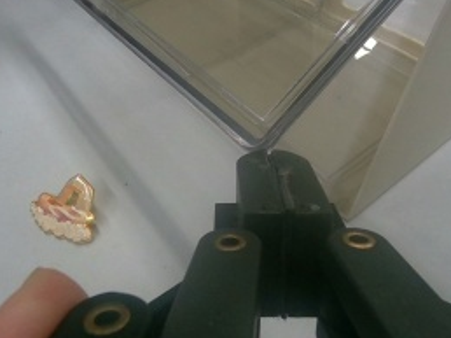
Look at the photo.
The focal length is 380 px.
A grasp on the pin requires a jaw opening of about 2.8cm.
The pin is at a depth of 18.0cm.
